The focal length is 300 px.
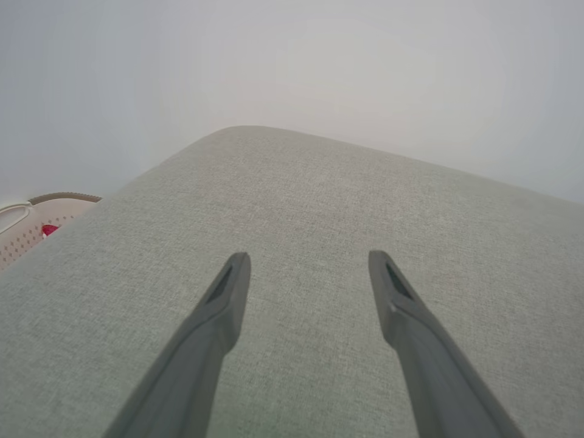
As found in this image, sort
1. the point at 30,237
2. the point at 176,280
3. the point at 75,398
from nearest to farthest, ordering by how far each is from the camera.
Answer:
1. the point at 75,398
2. the point at 176,280
3. the point at 30,237

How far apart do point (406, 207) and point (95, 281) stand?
0.267 m

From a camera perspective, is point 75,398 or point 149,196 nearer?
point 75,398

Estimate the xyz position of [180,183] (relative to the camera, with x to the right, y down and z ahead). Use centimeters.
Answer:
(-11.4, -3.7, 31.5)

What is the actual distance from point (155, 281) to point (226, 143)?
0.232 meters

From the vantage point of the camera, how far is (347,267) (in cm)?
23.4

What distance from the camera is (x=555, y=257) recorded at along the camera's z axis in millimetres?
241

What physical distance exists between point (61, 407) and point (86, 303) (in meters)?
0.064

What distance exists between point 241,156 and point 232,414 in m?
0.281

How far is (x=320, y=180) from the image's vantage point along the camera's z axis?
0.332 m

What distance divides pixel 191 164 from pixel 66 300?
18.9cm

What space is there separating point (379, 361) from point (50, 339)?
19.5 cm

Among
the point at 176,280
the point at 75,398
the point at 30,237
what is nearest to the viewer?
the point at 75,398

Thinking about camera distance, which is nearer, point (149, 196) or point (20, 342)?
point (20, 342)

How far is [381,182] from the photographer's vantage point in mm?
329

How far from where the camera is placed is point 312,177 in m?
0.336

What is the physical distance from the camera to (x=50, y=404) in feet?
0.505

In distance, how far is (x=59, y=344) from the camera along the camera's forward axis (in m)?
0.178

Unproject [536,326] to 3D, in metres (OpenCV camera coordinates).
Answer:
(0.171, 0.076, 0.195)

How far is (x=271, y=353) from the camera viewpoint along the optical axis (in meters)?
0.183

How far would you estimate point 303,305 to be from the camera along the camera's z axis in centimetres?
20.9

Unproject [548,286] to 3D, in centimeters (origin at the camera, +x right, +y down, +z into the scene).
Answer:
(20.2, 5.4, 21.9)

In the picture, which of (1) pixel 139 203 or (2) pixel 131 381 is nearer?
(2) pixel 131 381
